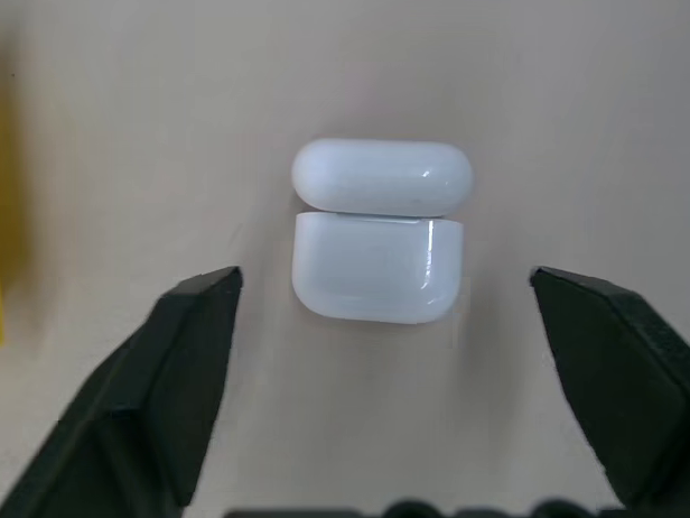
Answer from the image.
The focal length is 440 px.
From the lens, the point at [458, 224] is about 12.5 centimetres away.
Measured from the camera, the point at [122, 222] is 14.3 centimetres away.
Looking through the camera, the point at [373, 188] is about 11.6 centimetres away.
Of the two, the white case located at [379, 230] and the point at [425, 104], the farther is the point at [425, 104].
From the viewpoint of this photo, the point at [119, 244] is 14.2 centimetres away.
